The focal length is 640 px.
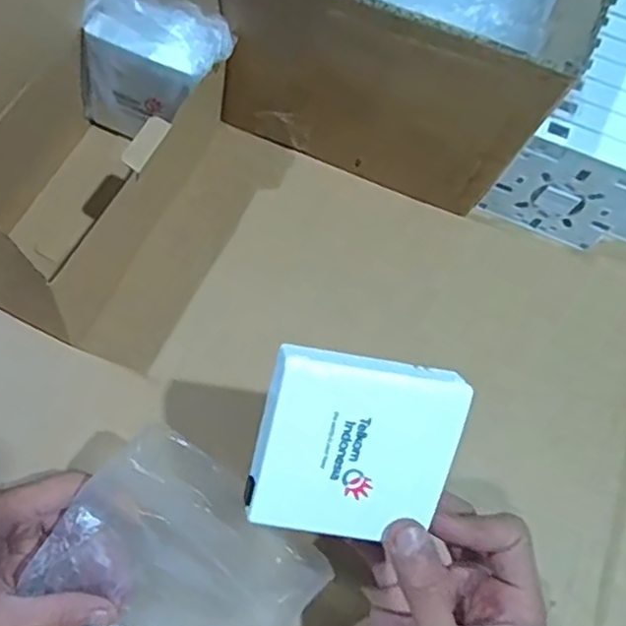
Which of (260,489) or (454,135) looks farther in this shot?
(454,135)

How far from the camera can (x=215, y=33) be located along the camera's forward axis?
0.41 m

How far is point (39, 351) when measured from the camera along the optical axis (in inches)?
16.36

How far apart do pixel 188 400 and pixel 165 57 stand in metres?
0.22

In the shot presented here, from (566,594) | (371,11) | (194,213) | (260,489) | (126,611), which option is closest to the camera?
(260,489)

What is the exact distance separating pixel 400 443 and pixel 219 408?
0.490ft

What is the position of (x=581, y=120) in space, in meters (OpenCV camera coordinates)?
(0.168, -0.124, 0.460)

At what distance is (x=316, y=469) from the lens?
0.30m

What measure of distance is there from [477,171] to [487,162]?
0.037 ft

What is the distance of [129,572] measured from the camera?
335 mm

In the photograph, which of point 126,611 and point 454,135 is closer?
point 126,611

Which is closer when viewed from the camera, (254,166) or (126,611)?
(126,611)

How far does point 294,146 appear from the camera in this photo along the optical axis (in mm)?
508

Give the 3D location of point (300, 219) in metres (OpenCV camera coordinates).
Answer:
(-0.013, -0.070, 0.494)

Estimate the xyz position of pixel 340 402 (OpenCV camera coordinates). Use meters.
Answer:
(0.010, 0.040, 0.291)

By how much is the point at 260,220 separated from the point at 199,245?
51 mm

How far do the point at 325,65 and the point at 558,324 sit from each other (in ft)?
0.82

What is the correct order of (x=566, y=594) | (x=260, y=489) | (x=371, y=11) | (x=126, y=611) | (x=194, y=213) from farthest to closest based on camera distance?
1. (x=194, y=213)
2. (x=566, y=594)
3. (x=371, y=11)
4. (x=126, y=611)
5. (x=260, y=489)

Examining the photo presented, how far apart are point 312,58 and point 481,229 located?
0.19 meters

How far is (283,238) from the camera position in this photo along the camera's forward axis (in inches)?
19.08

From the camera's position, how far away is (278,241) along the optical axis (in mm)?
482

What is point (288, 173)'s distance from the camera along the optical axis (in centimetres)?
50.3

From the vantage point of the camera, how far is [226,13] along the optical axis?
412 millimetres
